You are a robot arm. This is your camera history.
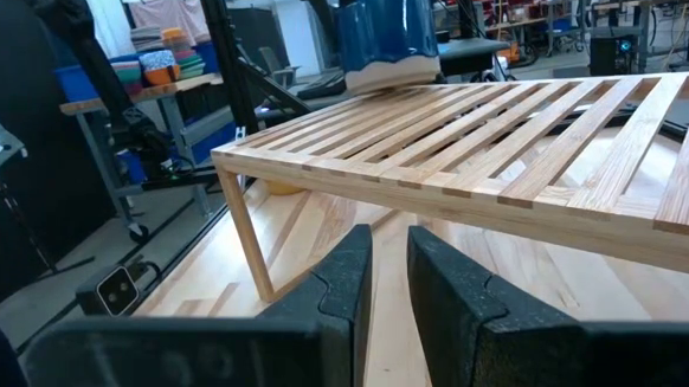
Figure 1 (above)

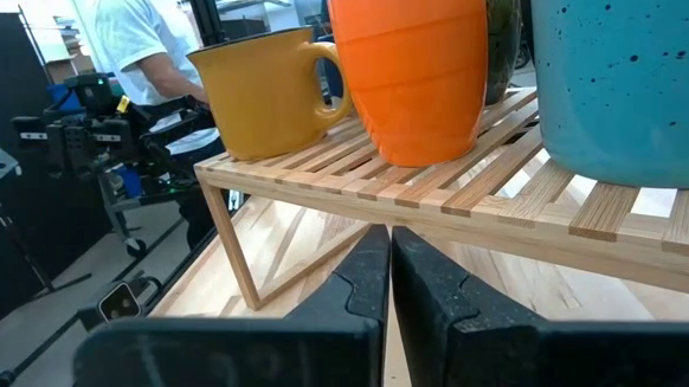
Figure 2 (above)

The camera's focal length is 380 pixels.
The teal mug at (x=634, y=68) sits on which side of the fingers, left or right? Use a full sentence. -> For alignment with the teal mug at (x=634, y=68), the direction of travel is right.
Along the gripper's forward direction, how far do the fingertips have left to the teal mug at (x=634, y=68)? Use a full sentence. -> Moving straight along its axis, the tool tip reaches the level of the teal mug at (x=634, y=68) after 1.9 inches.
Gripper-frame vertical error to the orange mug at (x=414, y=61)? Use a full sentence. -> In the end effector frame, the vertical misalignment between the approach axis and the orange mug at (x=414, y=61) is 1.6 inches up.
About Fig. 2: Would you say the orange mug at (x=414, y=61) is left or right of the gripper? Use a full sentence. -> Relative to my fingers, the orange mug at (x=414, y=61) is on my right.
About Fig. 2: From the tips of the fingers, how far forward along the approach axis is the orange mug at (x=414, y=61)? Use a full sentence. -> The forward distance from the fingertips along the gripper's axis to the orange mug at (x=414, y=61) is 4.7 inches.
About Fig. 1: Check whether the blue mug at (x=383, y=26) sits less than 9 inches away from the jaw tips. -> nope
